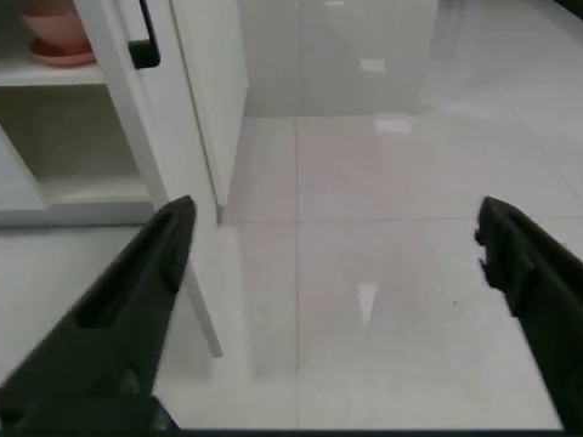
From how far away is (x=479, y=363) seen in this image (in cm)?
74.6

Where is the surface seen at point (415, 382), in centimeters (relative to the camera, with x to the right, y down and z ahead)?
(23.4, 31.1, 72.7)

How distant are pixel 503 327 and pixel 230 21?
95.7cm

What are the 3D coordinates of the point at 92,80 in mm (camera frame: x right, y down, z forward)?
(-350, -243, 703)

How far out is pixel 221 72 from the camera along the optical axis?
862 mm

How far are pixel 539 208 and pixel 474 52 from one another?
2.950 ft

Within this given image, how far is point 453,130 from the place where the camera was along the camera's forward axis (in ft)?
4.095

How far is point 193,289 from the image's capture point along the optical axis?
0.515m

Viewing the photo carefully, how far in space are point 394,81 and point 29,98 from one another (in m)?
1.122

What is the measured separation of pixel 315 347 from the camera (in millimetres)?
782

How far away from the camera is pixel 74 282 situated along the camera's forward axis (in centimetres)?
91.0

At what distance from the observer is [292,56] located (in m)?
1.211

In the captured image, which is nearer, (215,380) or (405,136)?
(215,380)

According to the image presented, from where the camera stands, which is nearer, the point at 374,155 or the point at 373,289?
the point at 373,289

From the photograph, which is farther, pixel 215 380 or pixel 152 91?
pixel 215 380

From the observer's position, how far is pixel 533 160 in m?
1.146

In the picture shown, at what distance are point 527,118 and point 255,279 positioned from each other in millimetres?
1082
